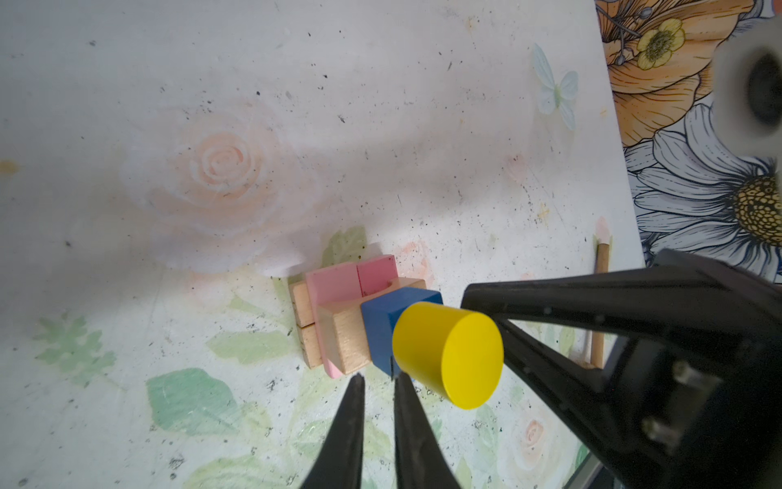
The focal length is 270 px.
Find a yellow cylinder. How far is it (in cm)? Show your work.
Pixel: (446, 343)
Edges: (426, 385), (474, 312)
Size in the image = sqrt((474 - 426)**2 + (385 - 312)**2) = 87 px
Actual size ~ 2.8 cm
Distance from the camera = focal length * actual size / size in the image = 270 * 2.8 / 87 = 8.7 cm
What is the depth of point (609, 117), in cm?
42.8
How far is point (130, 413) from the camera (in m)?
0.140
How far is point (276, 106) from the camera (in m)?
0.185
